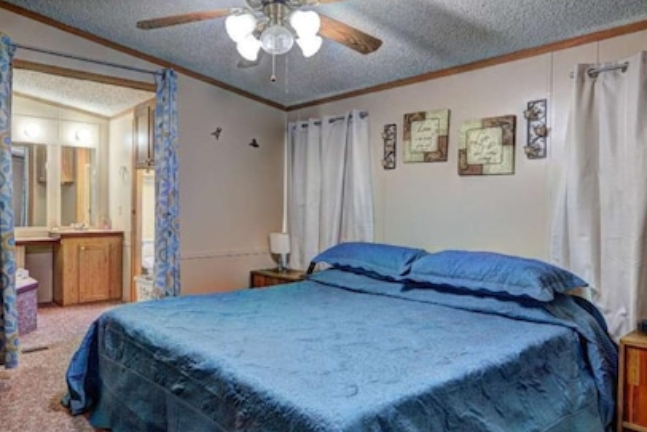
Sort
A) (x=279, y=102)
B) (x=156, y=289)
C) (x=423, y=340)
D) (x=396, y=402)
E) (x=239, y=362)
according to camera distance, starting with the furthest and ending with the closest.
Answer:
1. (x=279, y=102)
2. (x=156, y=289)
3. (x=423, y=340)
4. (x=239, y=362)
5. (x=396, y=402)

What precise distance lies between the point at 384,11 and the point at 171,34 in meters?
1.62

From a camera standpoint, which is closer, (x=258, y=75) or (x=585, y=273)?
(x=585, y=273)

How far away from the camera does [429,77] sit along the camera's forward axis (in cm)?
382

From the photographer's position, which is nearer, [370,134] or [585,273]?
[585,273]

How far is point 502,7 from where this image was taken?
279cm

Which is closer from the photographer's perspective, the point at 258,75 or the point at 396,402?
the point at 396,402

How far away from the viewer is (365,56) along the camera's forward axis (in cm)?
363

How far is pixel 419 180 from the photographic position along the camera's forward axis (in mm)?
3911

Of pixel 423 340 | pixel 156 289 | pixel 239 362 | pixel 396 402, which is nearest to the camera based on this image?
pixel 396 402

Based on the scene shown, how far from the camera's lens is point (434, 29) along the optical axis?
3114 millimetres

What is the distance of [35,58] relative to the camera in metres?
3.28

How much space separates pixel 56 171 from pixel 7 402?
3.82 m

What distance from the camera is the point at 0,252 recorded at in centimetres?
306

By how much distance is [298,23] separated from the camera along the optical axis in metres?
2.09

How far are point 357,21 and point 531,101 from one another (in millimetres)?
1269

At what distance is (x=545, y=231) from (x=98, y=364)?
2897 millimetres

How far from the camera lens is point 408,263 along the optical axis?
3.48 m

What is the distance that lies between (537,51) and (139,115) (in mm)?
3898

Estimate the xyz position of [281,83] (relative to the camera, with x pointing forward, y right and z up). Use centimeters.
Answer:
(443, -41, 124)

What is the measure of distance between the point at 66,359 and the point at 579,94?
13.1 feet

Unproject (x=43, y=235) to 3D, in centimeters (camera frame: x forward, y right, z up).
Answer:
(546, -338, -23)

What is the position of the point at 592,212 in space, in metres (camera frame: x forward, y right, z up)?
(2.99, 1.56, 0.02)
